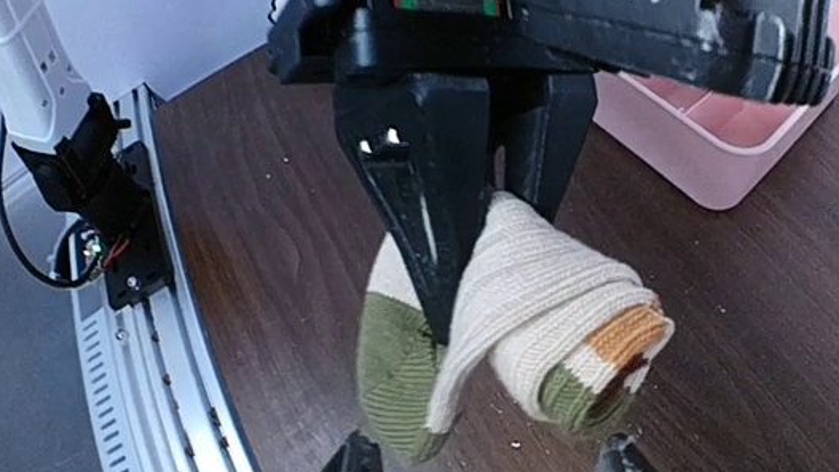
Would a gripper entering from the left border of the photo reach the sock at <563, 319> sooner than one entering from the right border?
a: yes
b: no
Answer:
b
Should a planner that only sees the right half of the picture be able to grasp the pink divided tray at <713, 142>?
a: yes
b: no
Answer:
a
Turning the picture 90 degrees anticlockwise into portrait, which half would hold the pink divided tray at <713, 142>, the top or bottom?
a: bottom
b: top
Answer:
b
If the photo were rotated a quarter turn clockwise, would the sock at <563, 319> end up nearer the top or bottom?
a: bottom
b: top
Answer:
a
